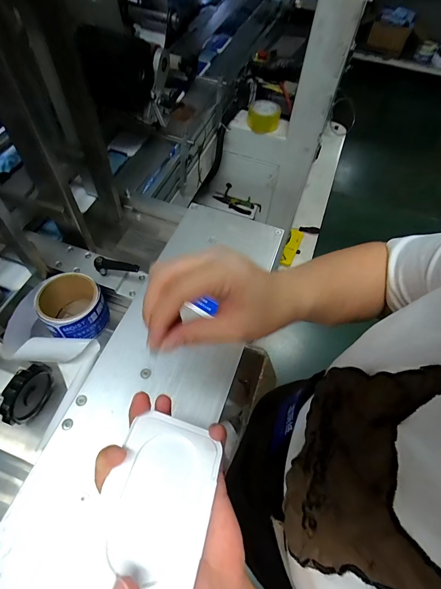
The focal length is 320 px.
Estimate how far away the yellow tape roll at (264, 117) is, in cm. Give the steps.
Endpoints: (264, 100), (264, 134)
Physical size ≈ 10.6 cm
Size in the image = 134 - 100 = 34 px
Distance from the camera = focal length × physical size / size in the image = 320 × 10.6 / 34 = 99.8 cm
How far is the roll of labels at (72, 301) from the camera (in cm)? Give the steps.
Endpoints: (34, 307), (108, 308)
Physical size ≈ 11.3 cm
Size in the image = √((108 - 34)² + (308 - 307)²) = 74 px
Distance from the camera = focal length × physical size / size in the image = 320 × 11.3 / 74 = 48.9 cm
